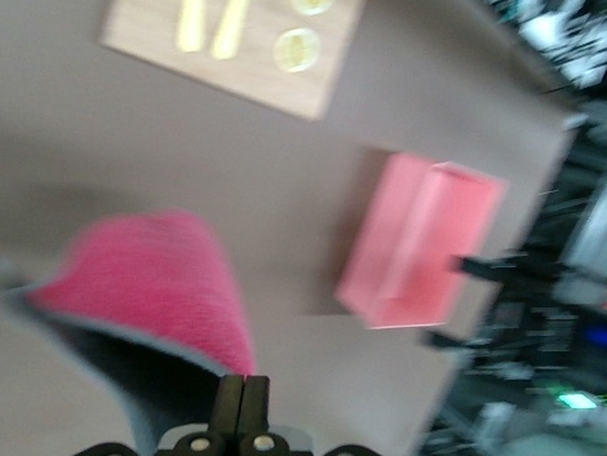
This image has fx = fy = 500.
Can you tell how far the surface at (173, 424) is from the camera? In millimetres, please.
169 millimetres.
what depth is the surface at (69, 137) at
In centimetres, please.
55.6 centimetres.
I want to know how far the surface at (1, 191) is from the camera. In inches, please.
21.0 inches.
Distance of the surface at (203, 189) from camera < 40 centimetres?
No.
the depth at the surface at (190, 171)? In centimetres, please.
67.7 centimetres.
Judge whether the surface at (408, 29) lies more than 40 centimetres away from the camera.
Yes.
